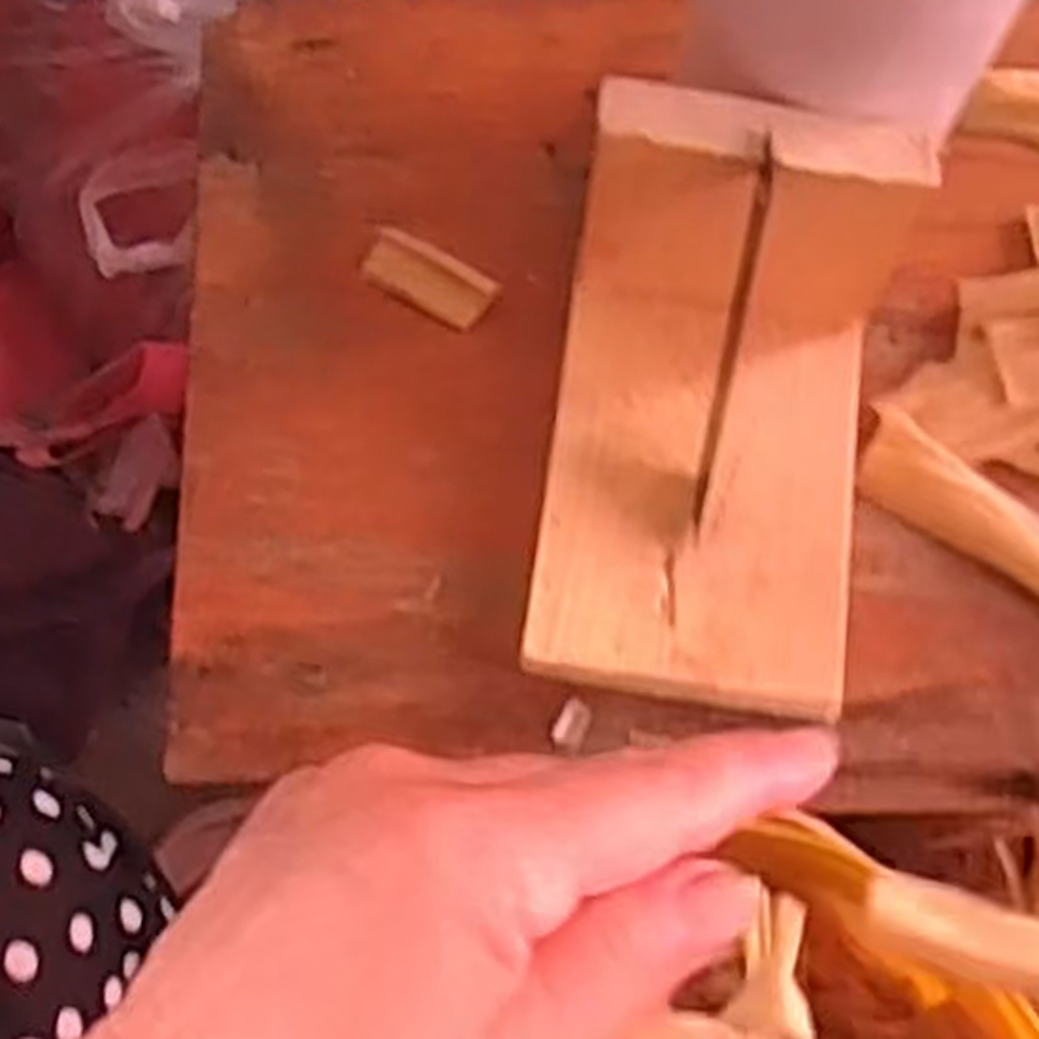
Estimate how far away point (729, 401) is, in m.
0.285
